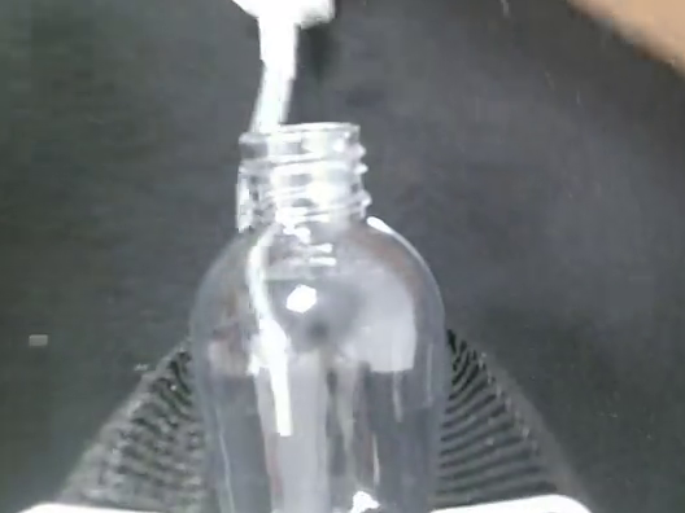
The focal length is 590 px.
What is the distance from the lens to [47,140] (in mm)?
164

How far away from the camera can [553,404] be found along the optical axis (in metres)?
0.157

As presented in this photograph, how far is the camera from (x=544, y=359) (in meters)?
0.157

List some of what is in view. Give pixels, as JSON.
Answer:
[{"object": "uncapped bottle", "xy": [312, 293]}]

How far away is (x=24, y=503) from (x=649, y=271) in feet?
0.592

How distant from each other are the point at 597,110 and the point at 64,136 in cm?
14.5

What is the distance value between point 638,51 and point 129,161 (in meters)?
0.141

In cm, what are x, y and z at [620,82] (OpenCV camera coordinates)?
(7.5, -4.7, 15.9)

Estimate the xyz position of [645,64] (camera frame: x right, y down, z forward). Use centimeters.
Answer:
(8.2, -5.2, 15.9)

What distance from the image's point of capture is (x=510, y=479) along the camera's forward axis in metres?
0.087

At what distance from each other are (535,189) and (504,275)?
2.5 cm

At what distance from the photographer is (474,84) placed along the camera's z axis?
16.1cm

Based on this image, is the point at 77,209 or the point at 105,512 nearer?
the point at 105,512

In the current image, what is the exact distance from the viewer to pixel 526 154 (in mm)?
160

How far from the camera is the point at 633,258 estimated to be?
0.158 metres

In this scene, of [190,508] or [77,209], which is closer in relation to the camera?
[190,508]

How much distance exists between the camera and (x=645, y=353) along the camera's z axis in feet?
0.515
